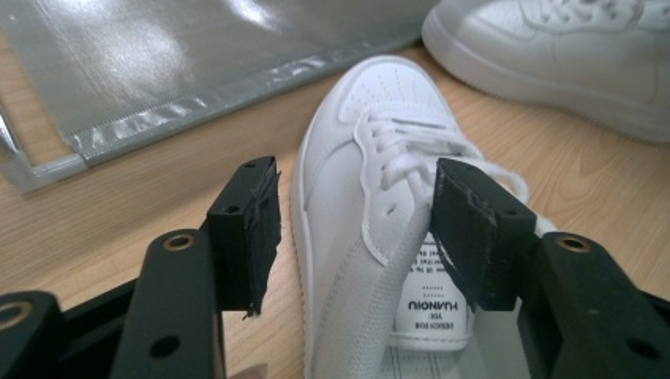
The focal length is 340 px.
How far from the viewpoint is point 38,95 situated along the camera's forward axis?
23.0 cm

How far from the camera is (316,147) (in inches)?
7.80

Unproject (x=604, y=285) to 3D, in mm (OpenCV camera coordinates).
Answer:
(48, 17, 61)

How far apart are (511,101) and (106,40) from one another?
1.202 feet

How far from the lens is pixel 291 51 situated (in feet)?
1.025

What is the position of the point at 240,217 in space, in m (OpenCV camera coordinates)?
(-0.021, 0.006, 0.077)

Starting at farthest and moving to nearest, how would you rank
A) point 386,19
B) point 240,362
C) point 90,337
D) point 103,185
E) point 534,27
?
1. point 386,19
2. point 534,27
3. point 103,185
4. point 240,362
5. point 90,337

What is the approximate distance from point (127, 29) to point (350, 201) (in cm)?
26.5

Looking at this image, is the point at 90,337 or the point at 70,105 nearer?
the point at 90,337

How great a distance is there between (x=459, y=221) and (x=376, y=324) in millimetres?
40

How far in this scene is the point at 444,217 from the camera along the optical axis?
0.328ft

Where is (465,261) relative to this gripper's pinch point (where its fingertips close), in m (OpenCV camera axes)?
(0.030, 0.024, -0.017)

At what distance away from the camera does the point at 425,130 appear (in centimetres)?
17.4

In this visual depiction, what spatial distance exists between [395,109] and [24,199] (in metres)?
0.214

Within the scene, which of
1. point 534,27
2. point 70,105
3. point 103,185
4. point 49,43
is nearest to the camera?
point 103,185

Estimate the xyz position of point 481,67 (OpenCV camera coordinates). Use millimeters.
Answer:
(136, -114, 318)

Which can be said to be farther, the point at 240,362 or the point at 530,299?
the point at 240,362

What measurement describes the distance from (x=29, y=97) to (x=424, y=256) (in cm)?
27.2

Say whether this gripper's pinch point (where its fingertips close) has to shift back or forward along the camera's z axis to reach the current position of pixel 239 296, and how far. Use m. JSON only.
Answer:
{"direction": "back", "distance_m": 0.024}

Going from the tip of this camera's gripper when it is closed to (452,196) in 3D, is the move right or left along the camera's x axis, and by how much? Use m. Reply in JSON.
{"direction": "right", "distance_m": 0.028}

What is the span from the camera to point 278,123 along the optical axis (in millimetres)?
261

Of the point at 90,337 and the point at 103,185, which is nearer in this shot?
the point at 90,337

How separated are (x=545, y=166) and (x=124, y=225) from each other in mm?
321

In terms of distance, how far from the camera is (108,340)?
0.212ft

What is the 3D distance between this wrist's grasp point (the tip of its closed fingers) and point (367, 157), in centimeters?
5.2

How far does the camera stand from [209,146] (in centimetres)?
23.7

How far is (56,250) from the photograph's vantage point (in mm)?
179
